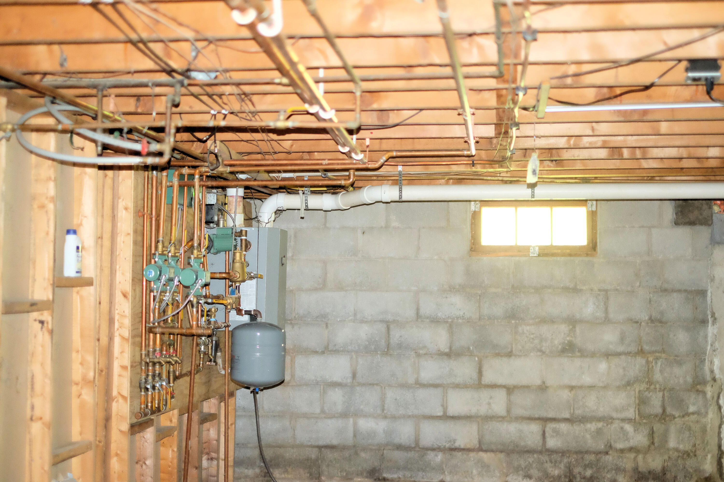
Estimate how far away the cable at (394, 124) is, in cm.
459.1
